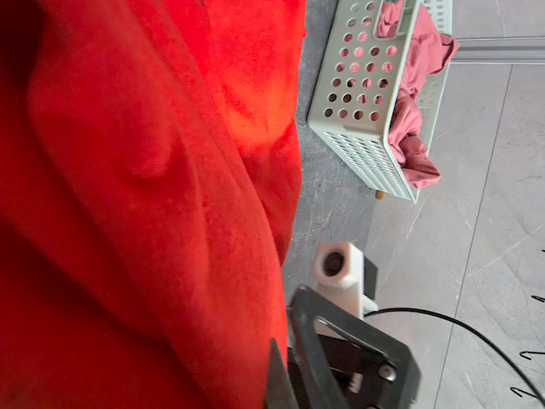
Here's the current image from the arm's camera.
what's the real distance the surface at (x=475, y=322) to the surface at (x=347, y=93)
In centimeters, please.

56.0 cm

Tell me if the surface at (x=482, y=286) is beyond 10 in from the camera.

Yes

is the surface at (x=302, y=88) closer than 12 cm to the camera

No

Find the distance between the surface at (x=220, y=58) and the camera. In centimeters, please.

17.0 cm

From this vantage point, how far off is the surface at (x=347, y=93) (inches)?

12.0 in

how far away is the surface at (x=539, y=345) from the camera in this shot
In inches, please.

24.0 in

